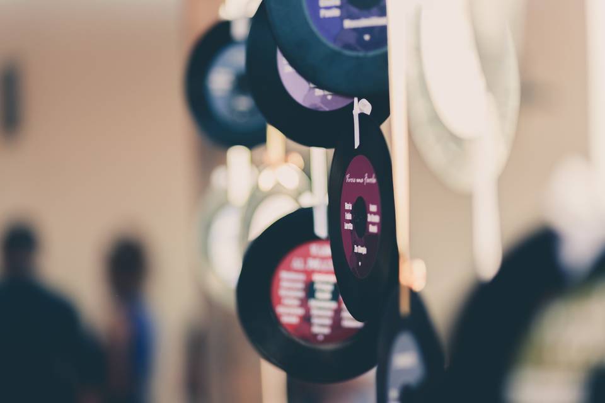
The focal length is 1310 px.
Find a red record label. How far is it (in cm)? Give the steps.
Position in the image: (311, 296)
Edges: (293, 249), (328, 342)
Apparent size = √((328 − 293)² + (342 − 249)²) = 99 px
Actual size ≈ 9.7 cm
Distance from the camera = focal length × actual size / apparent size = 1310 × 9.7 / 99 = 128.4 cm
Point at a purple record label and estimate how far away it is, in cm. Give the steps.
Position in the image: (360, 216)
Edges: (359, 155), (360, 278)
Apparent size = √((360 − 359)² + (278 − 155)²) = 123 px
Actual size ≈ 10.4 cm
Distance from the camera = focal length × actual size / apparent size = 1310 × 10.4 / 123 = 110.8 cm
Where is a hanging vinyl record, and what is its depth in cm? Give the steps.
Position in the image: (363, 218)
Edges: (360, 114), (365, 318)
Apparent size = √((365 − 360)² + (318 − 114)²) = 204 px
Actual size ≈ 17.3 cm
Distance from the camera = focal length × actual size / apparent size = 1310 × 17.3 / 204 = 111.1 cm
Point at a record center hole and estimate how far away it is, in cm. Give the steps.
Position in the image: (360, 217)
Edges: (360, 196), (360, 237)
Apparent size = 237 − 196 = 41 px
Actual size ≈ 3.5 cm
Distance from the camera = focal length × actual size / apparent size = 1310 × 3.5 / 41 = 111.8 cm
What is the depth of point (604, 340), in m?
0.950
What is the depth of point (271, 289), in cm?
130.4
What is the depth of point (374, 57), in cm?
111.0
